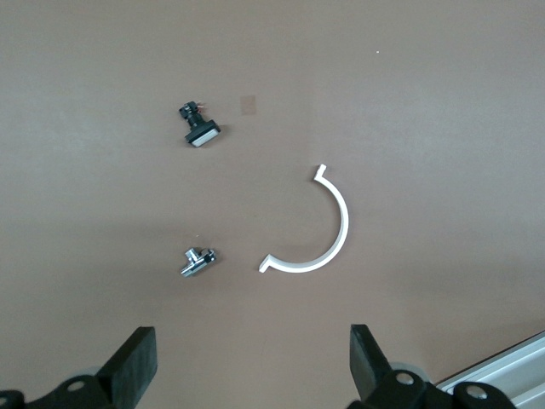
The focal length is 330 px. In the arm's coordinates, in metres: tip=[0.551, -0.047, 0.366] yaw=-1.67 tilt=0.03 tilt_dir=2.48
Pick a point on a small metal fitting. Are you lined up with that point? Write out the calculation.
Small metal fitting: pixel (197, 260)
Spot straight below the gripper: (273, 220)
Error right in the picture ~ -0.120 m
Error up in the picture ~ -0.060 m
Picture right, in the arm's axes = (cos(yaw), sin(yaw)) = (cos(-1.67), sin(-1.67)) = (-0.099, -0.995)
Picture up, in the arm's axes = (-sin(yaw), cos(yaw)) = (0.995, -0.099)
Move = error right * picture right + error up * picture up = -0.120 * (-0.099, -0.995) + (-0.060) * (0.995, -0.099) = (-0.048, 0.125) m
Goal = tip + move = (0.551, -0.047) + (-0.048, 0.125) = (0.503, 0.078) m
Distance to move = sqrt((-0.048)**2 + 0.125**2) = 0.134 m
Lined up (within 0.02 m)? 0.134 >= 0.02, so no
